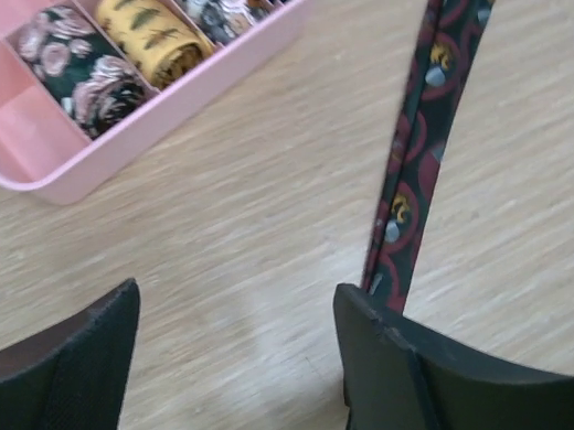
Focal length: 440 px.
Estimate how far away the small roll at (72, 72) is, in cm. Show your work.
Real size: about 5.4 cm
Endpoints: (50, 91), (109, 43)
Size in pixels = sqrt((109 - 50)^2 + (91 - 43)^2) = 76 px
Distance from the camera = focal length * real size / size in pixels = 440 * 5.4 / 76 = 31.3 cm
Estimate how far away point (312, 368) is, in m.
0.357
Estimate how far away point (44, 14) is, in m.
0.300
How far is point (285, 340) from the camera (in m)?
0.359
